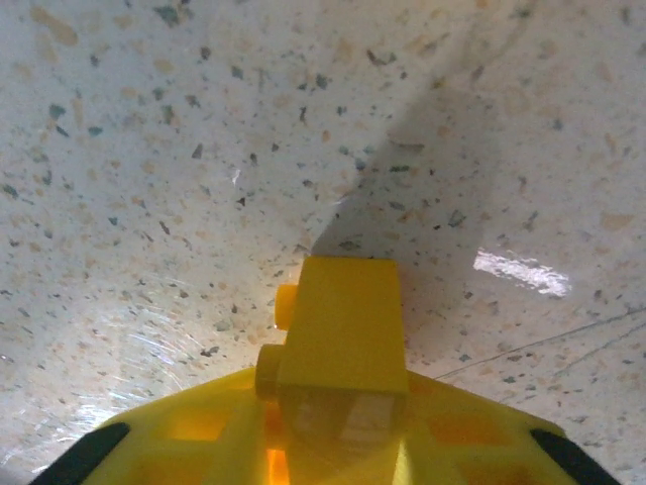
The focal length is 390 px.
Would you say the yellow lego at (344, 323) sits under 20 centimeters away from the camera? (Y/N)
Y

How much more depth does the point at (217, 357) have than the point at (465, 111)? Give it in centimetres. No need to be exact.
4 centimeters

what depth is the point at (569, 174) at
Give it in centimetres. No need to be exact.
7 centimeters

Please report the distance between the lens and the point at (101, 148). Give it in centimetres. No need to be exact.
7 centimeters

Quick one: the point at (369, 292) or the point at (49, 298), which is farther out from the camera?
the point at (49, 298)

